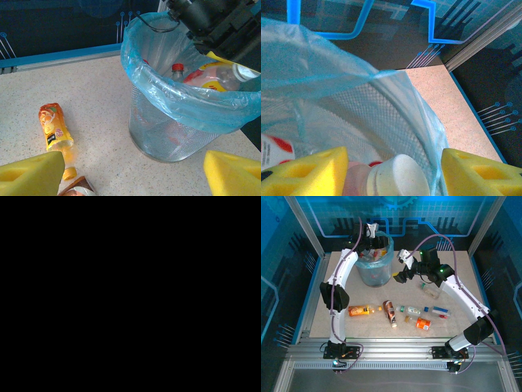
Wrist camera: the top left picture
Which one is closer to the fingertips here, the orange bottle at (53,125) or the bag-lined bin at (183,102)?
The bag-lined bin
